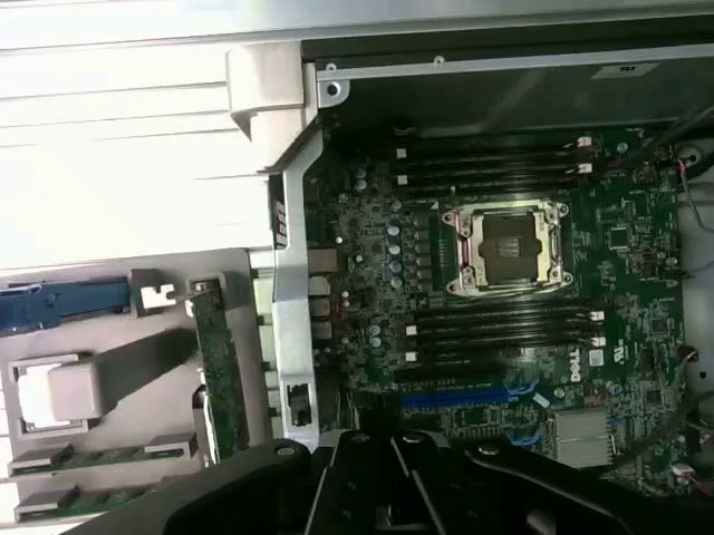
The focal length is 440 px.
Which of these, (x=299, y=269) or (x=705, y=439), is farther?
(x=705, y=439)

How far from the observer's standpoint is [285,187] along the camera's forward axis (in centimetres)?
21.9

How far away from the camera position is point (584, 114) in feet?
1.046

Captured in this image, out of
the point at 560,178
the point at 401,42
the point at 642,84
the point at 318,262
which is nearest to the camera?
the point at 401,42

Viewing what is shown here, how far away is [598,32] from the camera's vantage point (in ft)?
0.688

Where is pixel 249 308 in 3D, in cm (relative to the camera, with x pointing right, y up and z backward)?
(-8.9, -3.0, -36.9)

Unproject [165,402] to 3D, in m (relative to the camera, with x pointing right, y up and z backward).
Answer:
(-0.158, -0.108, -0.364)

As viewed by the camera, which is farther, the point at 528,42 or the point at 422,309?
the point at 422,309

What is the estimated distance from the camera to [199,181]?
14.54 inches

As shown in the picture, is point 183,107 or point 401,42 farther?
point 183,107

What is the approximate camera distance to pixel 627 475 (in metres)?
0.363

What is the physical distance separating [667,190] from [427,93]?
0.248 m

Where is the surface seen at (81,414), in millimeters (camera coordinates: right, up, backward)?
(-144, -74, -228)

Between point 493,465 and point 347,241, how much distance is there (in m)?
0.270

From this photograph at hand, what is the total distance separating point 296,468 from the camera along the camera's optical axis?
96 millimetres

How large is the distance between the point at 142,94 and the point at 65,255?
15.2 cm

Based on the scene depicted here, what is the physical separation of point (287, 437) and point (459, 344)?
0.190 metres

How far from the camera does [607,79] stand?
0.782 feet

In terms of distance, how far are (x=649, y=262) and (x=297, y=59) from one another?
32.3 cm

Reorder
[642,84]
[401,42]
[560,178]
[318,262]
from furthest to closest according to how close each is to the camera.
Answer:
[560,178]
[318,262]
[642,84]
[401,42]

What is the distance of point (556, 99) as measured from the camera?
273 mm

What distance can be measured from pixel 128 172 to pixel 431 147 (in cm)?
25.3

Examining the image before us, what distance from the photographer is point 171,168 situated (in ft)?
1.210
